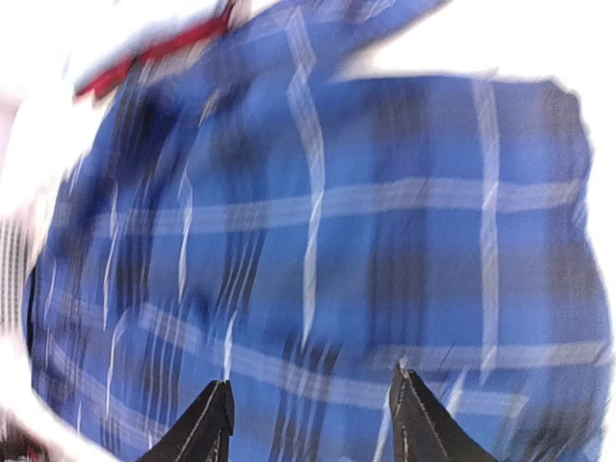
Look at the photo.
The distance of the surface at (492, 204) from the surface at (447, 50) is about 13.7 cm.
The distance from the camera to the surface at (517, 79) comes out to 20.7 cm.
Comparing the surface at (492, 204) with the surface at (447, 50), the nearer to the camera is the surface at (492, 204).
The surface at (517, 79) and the surface at (342, 64) sit about 14.9 cm from each other.
The scene depth at the surface at (342, 64) is 26.1 cm.
Looking through the camera, the surface at (59, 137) is about 44.6 cm away.
The estimated distance from the surface at (385, 335) to the surface at (339, 68) is 21.3 cm.
